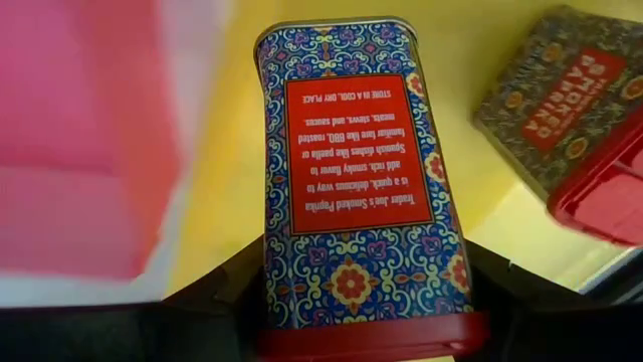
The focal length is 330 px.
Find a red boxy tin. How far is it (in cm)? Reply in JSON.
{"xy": [369, 286], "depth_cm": 6.8}
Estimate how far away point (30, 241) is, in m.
0.240
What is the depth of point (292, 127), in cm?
8.3
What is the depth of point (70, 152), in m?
0.195
